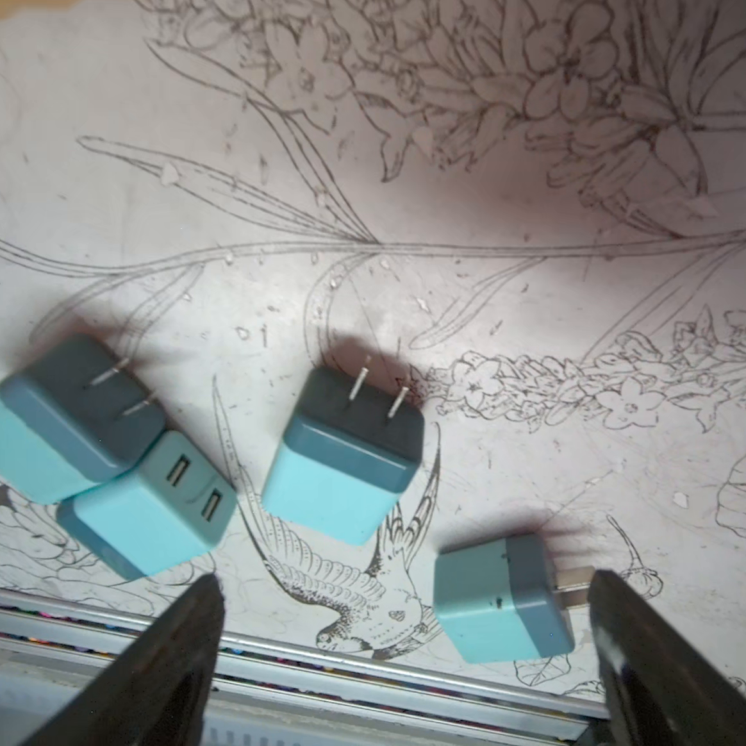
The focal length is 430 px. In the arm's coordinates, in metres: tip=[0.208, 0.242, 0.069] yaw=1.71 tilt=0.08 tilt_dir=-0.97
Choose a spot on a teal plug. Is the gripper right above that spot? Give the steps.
Teal plug: pixel (345, 464)
Where the gripper would land: (420, 466)
Offset right in the picture ≈ -0.021 m
Offset up in the picture ≈ 0.003 m
Picture right, in the arm's axes = (cos(yaw), sin(yaw)) = (cos(1.71), sin(1.71)) = (-0.139, 0.990)
Picture up, in the arm's axes = (-sin(yaw), cos(yaw)) = (-0.990, -0.139)
Move = offset right × picture right + offset up × picture up = -0.021 × (-0.139, 0.990) + 0.003 × (-0.990, -0.139) = (0.000, -0.021) m
New position = tip + move = (0.208, 0.242) + (0.000, -0.021) = (0.208, 0.221) m
Length of the move = √(0.000² + (-0.021)²) = 0.021 m
Lined up (within 0.02 m)? 0.021 ≥ 0.02, so no
